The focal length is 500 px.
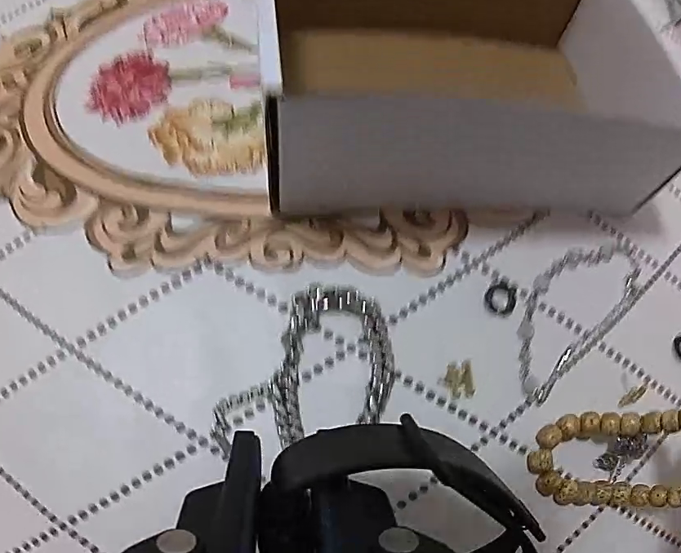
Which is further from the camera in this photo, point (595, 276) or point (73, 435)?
point (595, 276)

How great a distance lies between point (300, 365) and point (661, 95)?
194 mm

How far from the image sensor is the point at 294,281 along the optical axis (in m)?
0.184

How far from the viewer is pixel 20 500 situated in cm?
14.0

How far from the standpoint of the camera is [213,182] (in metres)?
0.196

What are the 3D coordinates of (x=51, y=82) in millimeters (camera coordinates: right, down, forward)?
(-143, -102, 210)

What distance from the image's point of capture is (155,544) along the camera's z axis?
0.072 m

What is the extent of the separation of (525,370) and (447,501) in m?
0.057

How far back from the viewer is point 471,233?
0.200 m

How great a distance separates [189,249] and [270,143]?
0.184 ft

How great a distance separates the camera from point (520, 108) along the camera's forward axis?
0.478 feet

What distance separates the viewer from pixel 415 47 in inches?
9.29

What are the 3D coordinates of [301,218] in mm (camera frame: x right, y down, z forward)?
(-15, -22, 194)

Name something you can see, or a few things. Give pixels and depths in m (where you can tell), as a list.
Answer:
- open white cardboard box (449, 86)
- heavy silver chain (327, 364)
- black watch (408, 462): 0.104 m
- thin silver chain (571, 315)

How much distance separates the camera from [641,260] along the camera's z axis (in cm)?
20.8

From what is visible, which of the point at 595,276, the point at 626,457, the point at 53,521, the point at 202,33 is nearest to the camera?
the point at 53,521

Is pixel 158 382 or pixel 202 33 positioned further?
pixel 202 33

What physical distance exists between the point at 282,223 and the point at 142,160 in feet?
0.221
